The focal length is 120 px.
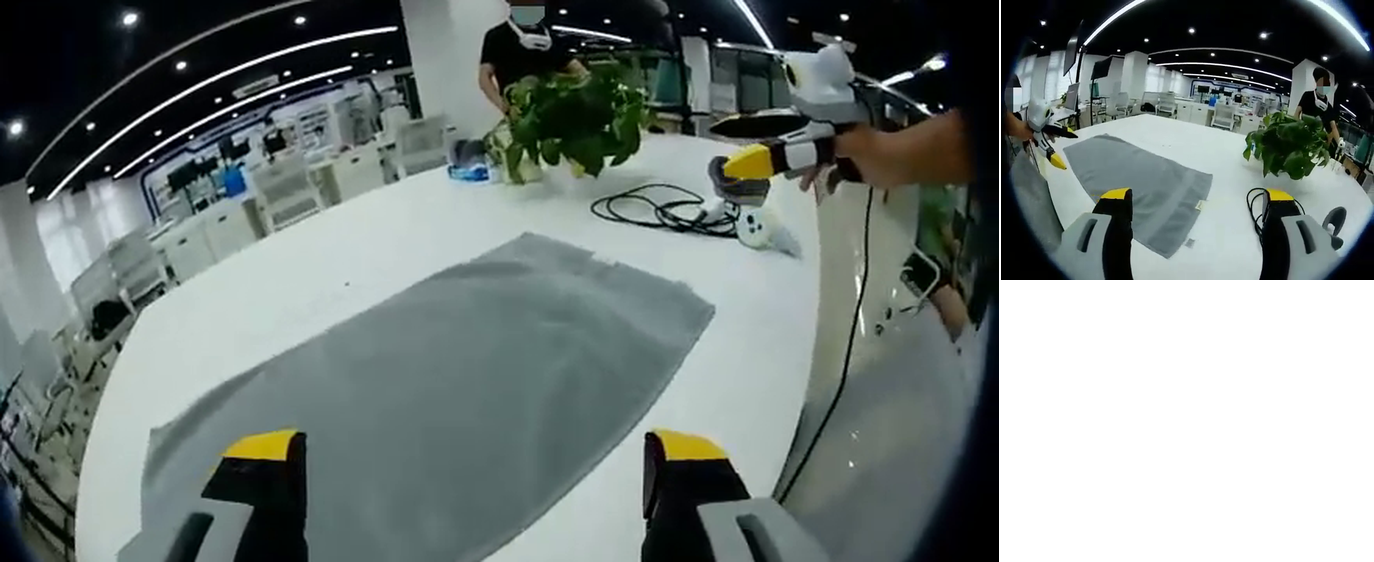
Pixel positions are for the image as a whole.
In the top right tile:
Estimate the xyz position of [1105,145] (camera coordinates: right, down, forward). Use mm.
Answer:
(-468, 44, 533)

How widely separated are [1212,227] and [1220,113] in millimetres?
2739

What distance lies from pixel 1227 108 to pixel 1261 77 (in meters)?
4.25

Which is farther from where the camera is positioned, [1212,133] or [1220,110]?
[1220,110]

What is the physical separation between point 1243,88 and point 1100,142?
250.23 inches

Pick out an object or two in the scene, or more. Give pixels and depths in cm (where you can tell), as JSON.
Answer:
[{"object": "potted green plant", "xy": [1289, 149], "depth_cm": 30.3}, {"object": "person", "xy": [1316, 106]}, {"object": "towel", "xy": [1135, 184], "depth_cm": 34.2}, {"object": "bare table", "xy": [1222, 245]}]

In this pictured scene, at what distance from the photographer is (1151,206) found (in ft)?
0.92

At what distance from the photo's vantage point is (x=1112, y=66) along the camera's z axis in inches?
145.06

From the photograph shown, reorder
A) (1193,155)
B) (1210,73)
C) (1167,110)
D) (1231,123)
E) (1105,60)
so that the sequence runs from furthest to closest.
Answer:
(1210,73), (1167,110), (1231,123), (1105,60), (1193,155)

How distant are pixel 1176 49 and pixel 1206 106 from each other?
2.85m

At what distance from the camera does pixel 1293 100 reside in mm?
2703

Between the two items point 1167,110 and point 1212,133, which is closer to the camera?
point 1212,133

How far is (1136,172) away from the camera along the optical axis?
0.40 metres

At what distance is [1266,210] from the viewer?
70 millimetres

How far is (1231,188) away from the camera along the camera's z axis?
38.7cm

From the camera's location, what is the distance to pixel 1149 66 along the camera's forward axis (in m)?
5.12

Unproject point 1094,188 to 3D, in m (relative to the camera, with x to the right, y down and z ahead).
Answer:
(-0.317, 0.162, 0.269)

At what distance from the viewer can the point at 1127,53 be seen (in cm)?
361.7
